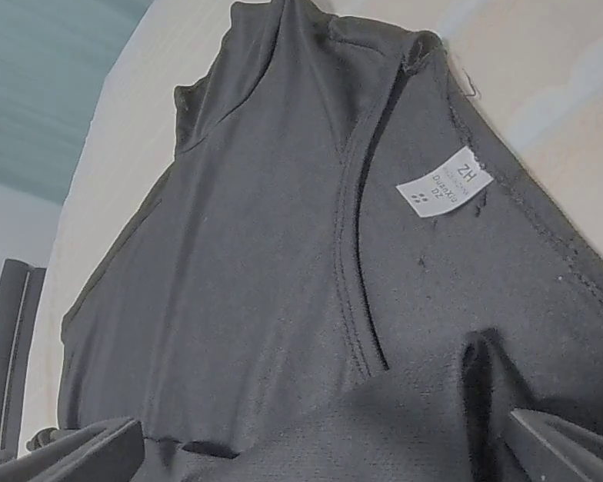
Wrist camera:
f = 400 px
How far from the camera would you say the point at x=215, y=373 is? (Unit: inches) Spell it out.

Nine inches.

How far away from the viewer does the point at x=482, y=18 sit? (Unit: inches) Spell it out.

Six inches.

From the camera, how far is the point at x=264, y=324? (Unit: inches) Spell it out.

Eight inches.

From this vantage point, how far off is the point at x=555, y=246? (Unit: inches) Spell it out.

Four inches.

